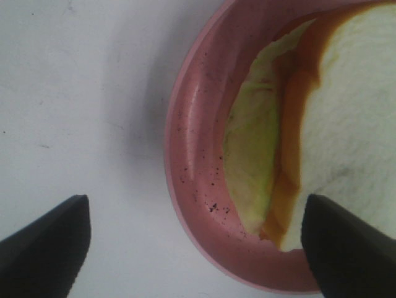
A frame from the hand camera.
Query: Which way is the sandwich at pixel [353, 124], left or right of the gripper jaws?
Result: Right
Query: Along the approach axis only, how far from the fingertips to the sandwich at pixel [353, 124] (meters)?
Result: ~0.051 m
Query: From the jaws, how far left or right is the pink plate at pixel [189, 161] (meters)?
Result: Left 0.004 m
